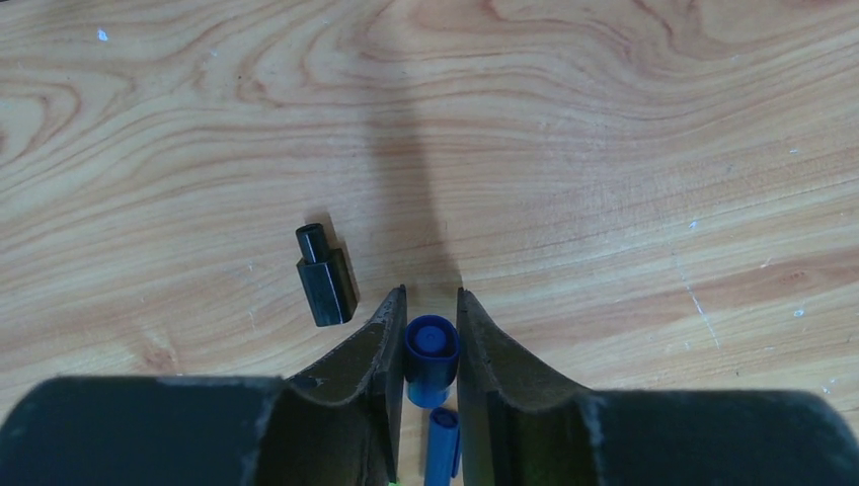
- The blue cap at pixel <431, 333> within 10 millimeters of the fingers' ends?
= no
